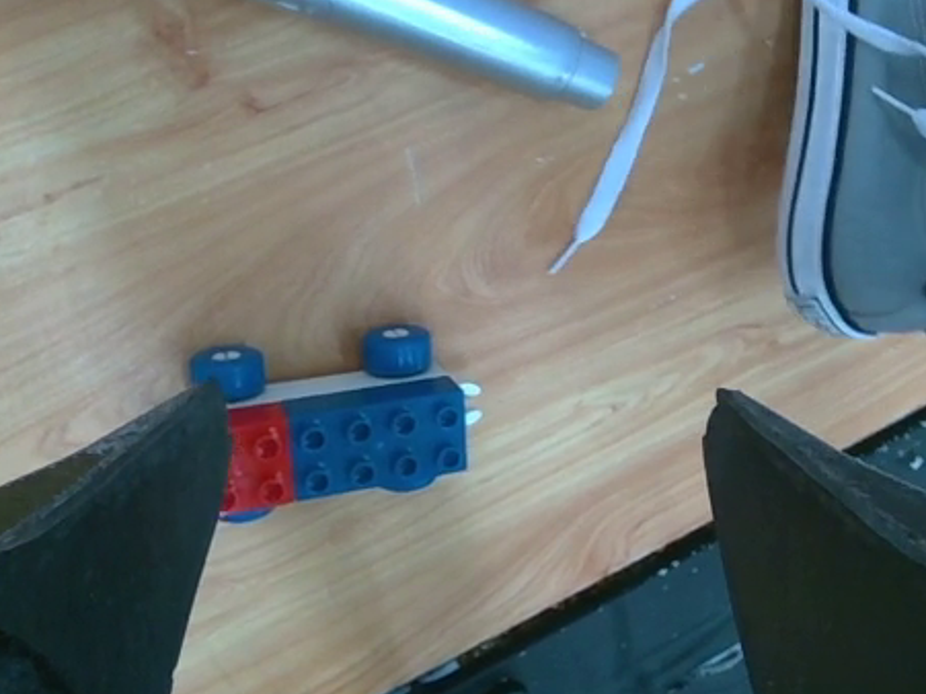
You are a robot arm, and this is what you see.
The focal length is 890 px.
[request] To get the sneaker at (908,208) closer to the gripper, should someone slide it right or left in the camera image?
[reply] left
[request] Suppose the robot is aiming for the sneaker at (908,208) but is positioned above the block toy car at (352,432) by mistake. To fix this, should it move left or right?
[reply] right
